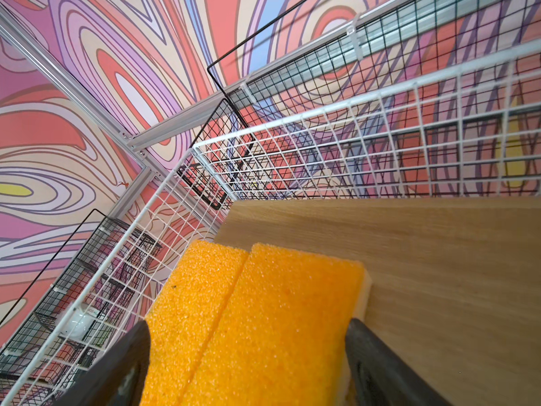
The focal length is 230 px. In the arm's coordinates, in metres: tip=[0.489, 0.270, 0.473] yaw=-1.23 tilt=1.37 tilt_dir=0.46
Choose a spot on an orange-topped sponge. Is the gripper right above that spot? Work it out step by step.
Orange-topped sponge: at (274, 356)
Going straight down, the gripper lands at: (272, 350)
Gap right in the picture ≈ 0.001 m
Gap up in the picture ≈ -0.003 m
Picture right, in the arm's axes = (cos(yaw), sin(yaw)) = (cos(-1.23), sin(-1.23)) = (0.334, -0.942)
Picture up, in the arm's axes = (-sin(yaw), cos(yaw)) = (0.942, 0.334)
Move = gap right × picture right + gap up × picture up = 0.001 × (0.334, -0.942) + (-0.003) × (0.942, 0.334) = (-0.002, -0.002) m
Target = tip + move = (0.489, 0.270) + (-0.002, -0.002) = (0.487, 0.268) m
Length of the move = √((-0.002)² + (-0.002)²) = 0.003 m
Lined up (within 0.02 m)? 0.003 < 0.02, so yes
